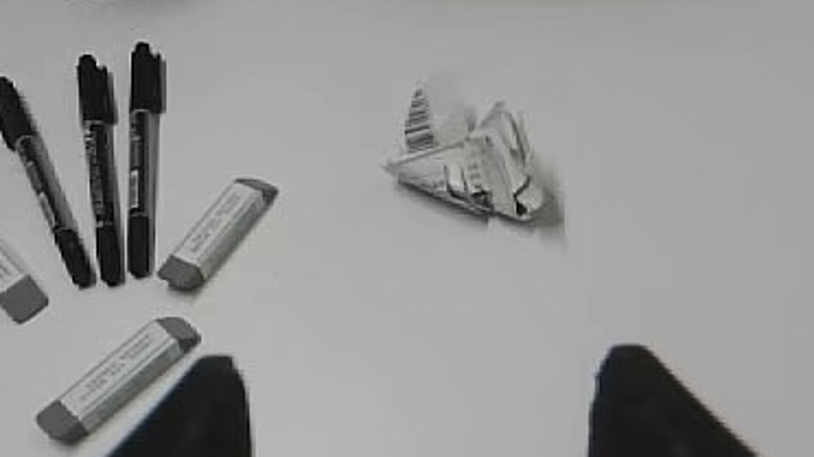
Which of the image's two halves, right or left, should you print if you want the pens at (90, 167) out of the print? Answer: right
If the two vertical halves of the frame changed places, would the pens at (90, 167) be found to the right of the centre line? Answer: yes
